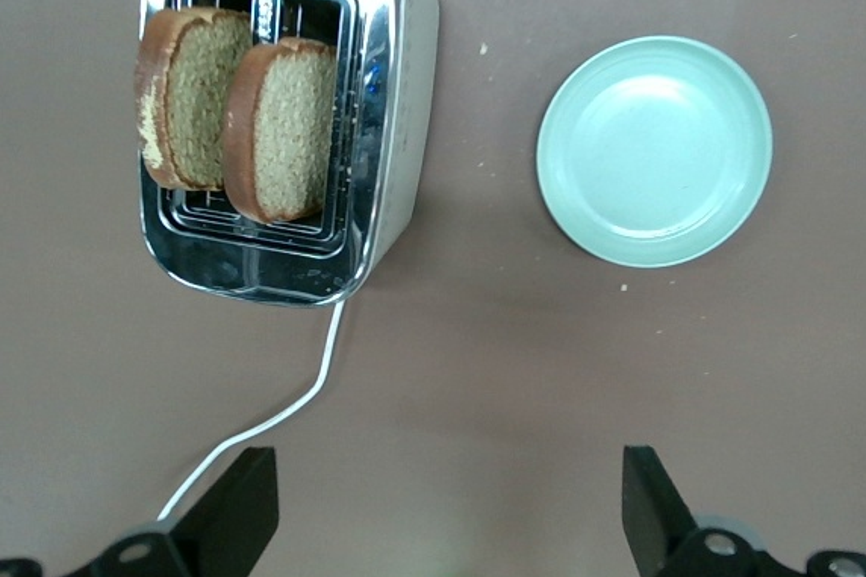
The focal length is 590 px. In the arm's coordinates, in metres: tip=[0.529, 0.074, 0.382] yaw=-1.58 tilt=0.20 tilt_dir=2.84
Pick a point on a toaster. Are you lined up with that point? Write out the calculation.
Toaster: pixel (397, 94)
Going straight down, the gripper lands at: (501, 188)
Error right in the image ≈ -0.056 m
Error up in the image ≈ 0.092 m
Image right, in the arm's axes = (cos(yaw), sin(yaw)) = (cos(-1.58), sin(-1.58)) = (-0.009, -1.000)
Image up, in the arm's axes = (-sin(yaw), cos(yaw)) = (1.000, -0.009)
Move = error right × image right + error up × image up = -0.056 × (-0.009, -1.000) + 0.092 × (1.000, -0.009) = (0.093, 0.055) m
New position = tip + move = (0.529, 0.074) + (0.093, 0.055) = (0.622, 0.129) m
Distance to move = √(0.093² + 0.055²) = 0.108 m
Lined up (within 0.02 m)? 0.108 ≥ 0.02, so no
